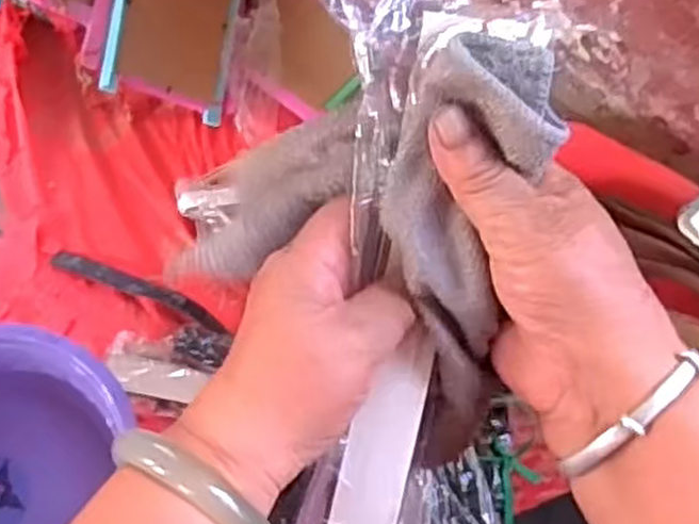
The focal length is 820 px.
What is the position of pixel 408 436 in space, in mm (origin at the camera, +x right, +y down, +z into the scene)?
(23, 71, 338)

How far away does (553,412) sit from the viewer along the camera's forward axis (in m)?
0.316

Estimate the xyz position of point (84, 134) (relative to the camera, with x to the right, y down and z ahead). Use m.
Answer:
(-0.333, -0.160, 1.003)

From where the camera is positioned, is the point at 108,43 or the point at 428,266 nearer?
the point at 428,266

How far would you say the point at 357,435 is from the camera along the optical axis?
33.9 cm

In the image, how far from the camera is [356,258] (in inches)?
12.76

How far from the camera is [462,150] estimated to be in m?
0.301

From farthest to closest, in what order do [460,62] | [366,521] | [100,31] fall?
[100,31], [366,521], [460,62]

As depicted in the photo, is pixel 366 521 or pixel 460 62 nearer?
pixel 460 62

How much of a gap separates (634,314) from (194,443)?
16.1 centimetres

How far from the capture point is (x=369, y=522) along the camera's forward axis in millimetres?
337

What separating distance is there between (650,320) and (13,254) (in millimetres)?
793

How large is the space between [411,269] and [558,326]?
0.181 feet

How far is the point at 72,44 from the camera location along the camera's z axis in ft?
3.125

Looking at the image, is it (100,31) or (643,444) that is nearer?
(643,444)

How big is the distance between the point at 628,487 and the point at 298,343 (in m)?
0.125

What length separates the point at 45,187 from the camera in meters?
0.966

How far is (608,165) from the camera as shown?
3.131ft

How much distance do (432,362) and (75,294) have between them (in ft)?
2.168

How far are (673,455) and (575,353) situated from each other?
4.4 centimetres

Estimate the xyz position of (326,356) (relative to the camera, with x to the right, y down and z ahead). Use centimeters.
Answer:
(-0.9, 3.4, 29.6)

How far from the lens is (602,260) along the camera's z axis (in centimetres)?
30.0

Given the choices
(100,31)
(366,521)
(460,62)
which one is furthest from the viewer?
(100,31)
